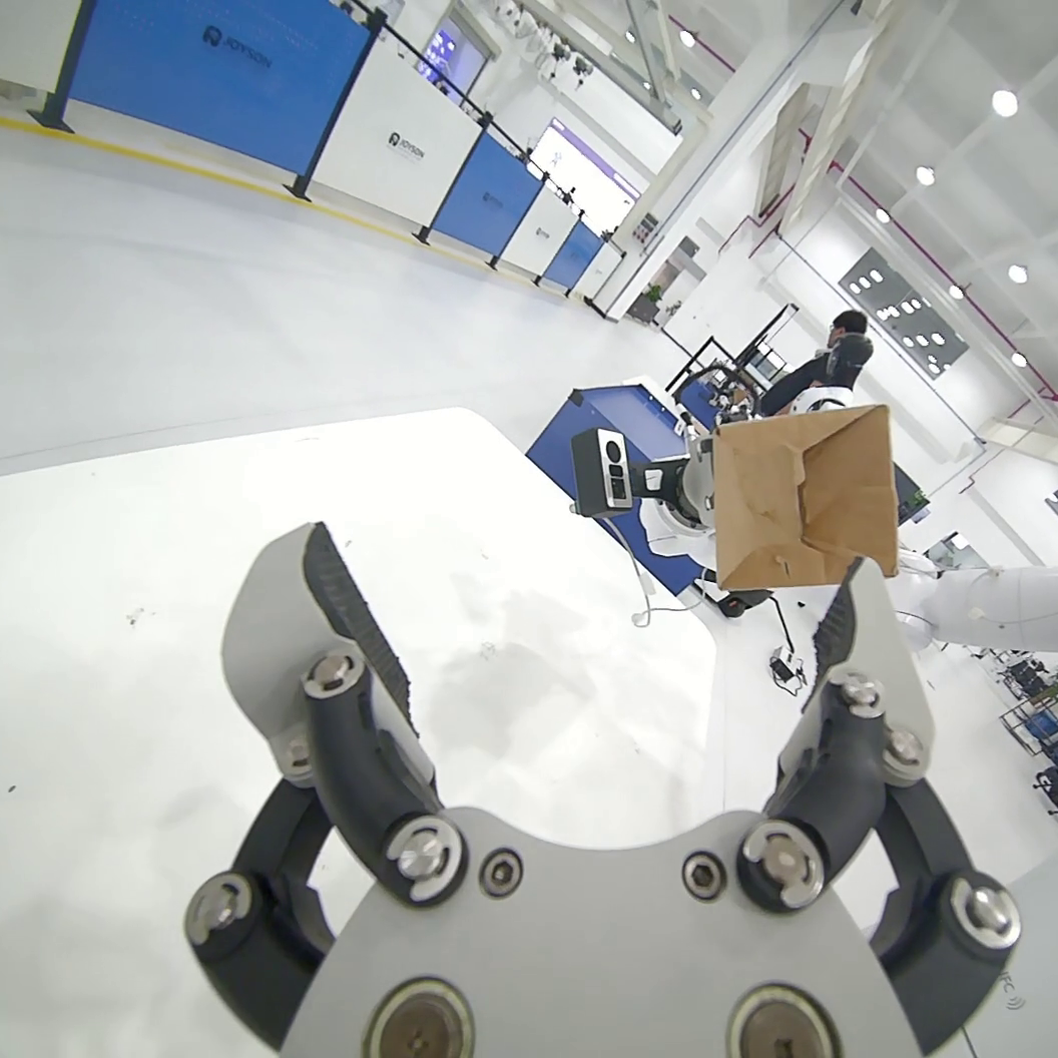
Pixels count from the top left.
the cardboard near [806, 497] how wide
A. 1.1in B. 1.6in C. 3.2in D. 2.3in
C. 3.2in
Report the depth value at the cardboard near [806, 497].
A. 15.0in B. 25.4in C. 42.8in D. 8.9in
D. 8.9in
